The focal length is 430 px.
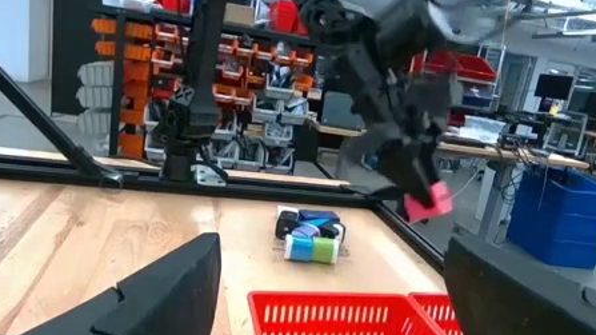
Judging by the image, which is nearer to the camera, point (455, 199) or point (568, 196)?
point (568, 196)

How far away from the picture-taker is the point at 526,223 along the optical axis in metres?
3.067

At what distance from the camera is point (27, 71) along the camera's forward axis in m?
4.630

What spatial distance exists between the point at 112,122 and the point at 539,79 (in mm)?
4369

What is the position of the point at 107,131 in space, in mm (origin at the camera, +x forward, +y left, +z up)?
(2634, 1174, 221)

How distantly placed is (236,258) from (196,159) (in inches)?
10.63

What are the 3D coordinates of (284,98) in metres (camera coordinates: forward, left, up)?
(2.301, 0.072, 0.366)

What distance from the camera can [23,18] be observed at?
177.27 inches

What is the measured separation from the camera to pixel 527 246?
3053mm

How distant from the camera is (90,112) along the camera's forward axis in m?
2.617

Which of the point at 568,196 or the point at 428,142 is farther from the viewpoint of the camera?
the point at 568,196

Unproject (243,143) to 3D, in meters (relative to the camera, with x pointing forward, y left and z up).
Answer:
(2.397, 0.304, 0.132)

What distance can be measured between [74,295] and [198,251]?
0.383 metres

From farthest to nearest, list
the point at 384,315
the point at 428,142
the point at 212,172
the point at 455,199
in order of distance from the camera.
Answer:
the point at 455,199 > the point at 212,172 > the point at 428,142 > the point at 384,315

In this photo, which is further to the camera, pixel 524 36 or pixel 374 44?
pixel 524 36

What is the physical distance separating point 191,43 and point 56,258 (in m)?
0.380

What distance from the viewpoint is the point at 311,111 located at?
96.80 inches

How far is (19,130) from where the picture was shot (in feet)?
11.408

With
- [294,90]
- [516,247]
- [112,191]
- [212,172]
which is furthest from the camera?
[516,247]

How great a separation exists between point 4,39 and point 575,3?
6.209 metres

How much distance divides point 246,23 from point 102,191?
1746 mm

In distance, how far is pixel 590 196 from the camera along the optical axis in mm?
2800

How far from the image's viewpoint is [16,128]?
11.360 ft
